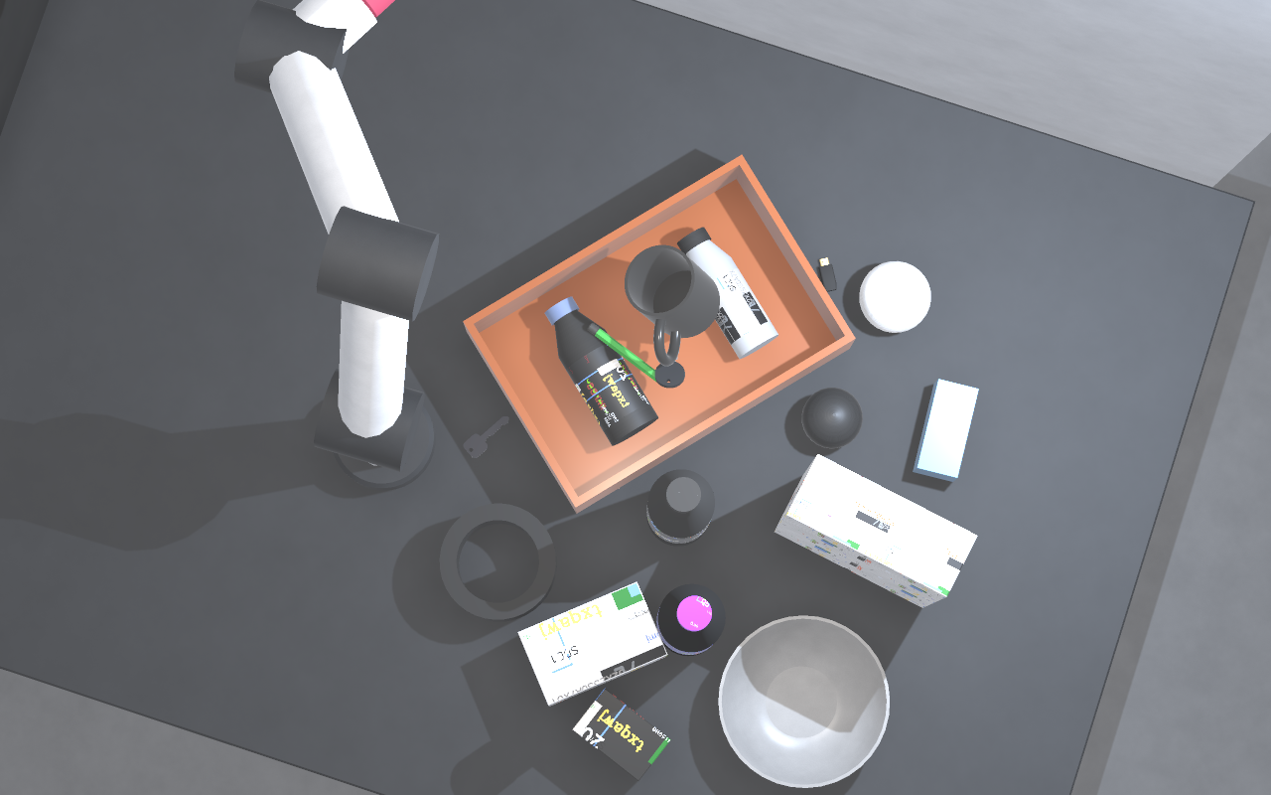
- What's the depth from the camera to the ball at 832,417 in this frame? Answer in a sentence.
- Relative to the camera, the ball at 832,417 sits at a depth of 2.88 meters.
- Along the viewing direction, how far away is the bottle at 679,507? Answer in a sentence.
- The distance from the camera to the bottle at 679,507 comes out to 2.69 meters.
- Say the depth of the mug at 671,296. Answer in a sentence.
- Seen from the camera, the mug at 671,296 lies at a depth of 2.91 meters.
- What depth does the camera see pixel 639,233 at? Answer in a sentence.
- The distance between the lens and pixel 639,233 is 2.93 meters.
